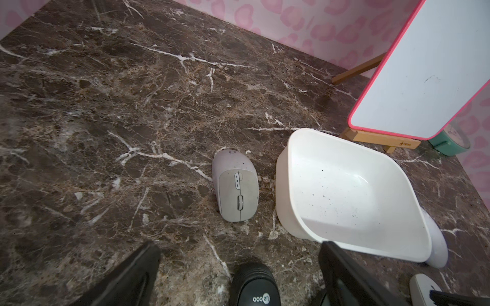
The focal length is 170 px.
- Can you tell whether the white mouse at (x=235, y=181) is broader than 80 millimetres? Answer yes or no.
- No.
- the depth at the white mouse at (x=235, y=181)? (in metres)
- Approximately 0.236 metres.
